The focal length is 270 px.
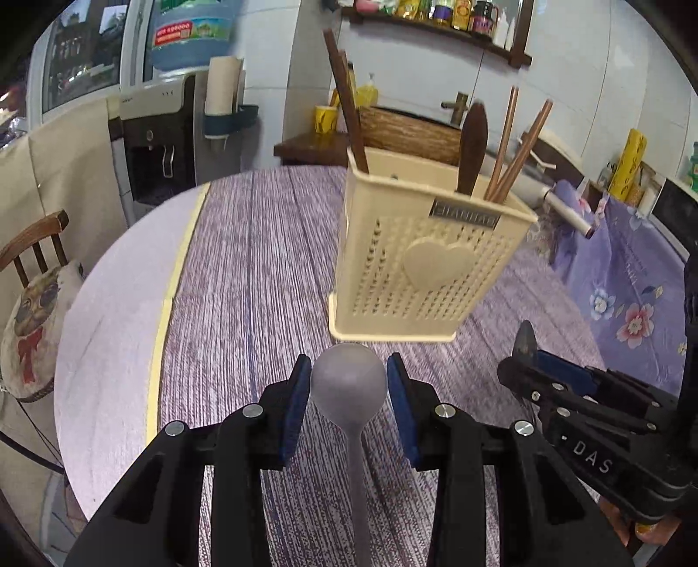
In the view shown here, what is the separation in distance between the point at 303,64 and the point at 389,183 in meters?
0.869

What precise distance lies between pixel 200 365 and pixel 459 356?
0.808 ft

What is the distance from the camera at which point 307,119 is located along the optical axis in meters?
0.841

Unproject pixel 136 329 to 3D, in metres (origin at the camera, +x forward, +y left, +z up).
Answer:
(0.205, 0.216, -0.037)

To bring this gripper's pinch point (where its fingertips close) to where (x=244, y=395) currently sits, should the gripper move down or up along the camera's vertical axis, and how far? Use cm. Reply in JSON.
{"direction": "down", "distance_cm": 4.7}

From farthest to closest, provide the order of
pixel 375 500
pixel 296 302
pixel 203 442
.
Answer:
pixel 296 302 → pixel 375 500 → pixel 203 442

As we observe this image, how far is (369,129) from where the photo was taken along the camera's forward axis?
69.4 centimetres

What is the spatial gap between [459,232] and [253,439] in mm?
165

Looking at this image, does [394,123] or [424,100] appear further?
[424,100]

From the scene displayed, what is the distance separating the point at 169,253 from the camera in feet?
0.949

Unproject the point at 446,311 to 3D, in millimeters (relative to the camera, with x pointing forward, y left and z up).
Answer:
(233, -89, -17)

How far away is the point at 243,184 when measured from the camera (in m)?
0.452

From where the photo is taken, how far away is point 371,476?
162mm

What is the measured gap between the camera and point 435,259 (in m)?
0.182

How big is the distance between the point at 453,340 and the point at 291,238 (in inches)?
9.36

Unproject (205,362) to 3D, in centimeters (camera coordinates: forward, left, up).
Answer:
(20.2, 12.5, -6.0)

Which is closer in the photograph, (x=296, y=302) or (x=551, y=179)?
(x=296, y=302)

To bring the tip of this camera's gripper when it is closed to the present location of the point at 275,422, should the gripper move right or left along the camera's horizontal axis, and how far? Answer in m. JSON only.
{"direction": "left", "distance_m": 0.023}

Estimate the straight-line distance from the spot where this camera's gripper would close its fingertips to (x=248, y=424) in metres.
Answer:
0.068

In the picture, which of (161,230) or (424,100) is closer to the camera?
(161,230)

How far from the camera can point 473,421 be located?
0.227 feet

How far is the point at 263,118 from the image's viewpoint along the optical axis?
27.77 inches

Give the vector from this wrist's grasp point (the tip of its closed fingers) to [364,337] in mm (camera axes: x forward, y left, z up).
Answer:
(117, -14, -7)

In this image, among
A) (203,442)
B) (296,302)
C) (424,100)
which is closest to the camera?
(203,442)

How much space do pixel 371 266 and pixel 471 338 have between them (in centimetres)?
16.5

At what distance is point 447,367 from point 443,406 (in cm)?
18.0

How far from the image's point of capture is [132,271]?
255mm
